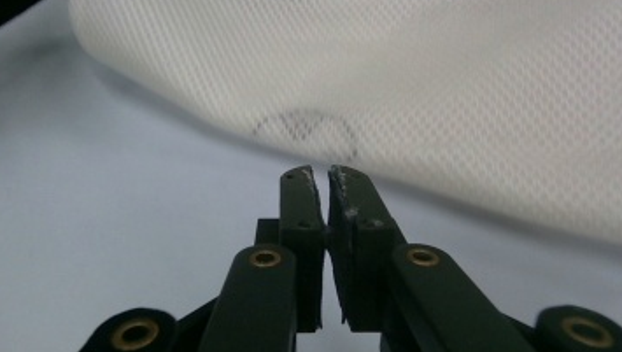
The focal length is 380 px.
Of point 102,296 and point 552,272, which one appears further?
point 102,296

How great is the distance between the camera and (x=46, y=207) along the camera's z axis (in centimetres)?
22.1

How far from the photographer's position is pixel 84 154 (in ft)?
0.78

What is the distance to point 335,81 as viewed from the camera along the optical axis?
0.21m

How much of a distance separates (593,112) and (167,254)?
0.21m

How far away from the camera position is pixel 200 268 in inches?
7.21

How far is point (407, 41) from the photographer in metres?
0.22

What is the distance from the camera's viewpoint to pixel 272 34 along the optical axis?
0.23 meters

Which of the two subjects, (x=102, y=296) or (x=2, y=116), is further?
(x=2, y=116)

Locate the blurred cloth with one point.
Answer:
[454, 83]

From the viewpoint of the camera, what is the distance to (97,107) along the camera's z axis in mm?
256

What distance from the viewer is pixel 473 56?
0.670 feet

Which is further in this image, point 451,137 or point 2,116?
point 2,116

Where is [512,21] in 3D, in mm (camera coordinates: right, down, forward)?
(108, -83, 209)

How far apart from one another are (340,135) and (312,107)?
24 millimetres

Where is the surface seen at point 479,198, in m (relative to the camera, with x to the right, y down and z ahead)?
(0.074, 0.010, 0.170)

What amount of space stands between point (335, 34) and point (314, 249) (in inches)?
7.12

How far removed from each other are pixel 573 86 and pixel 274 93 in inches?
5.76
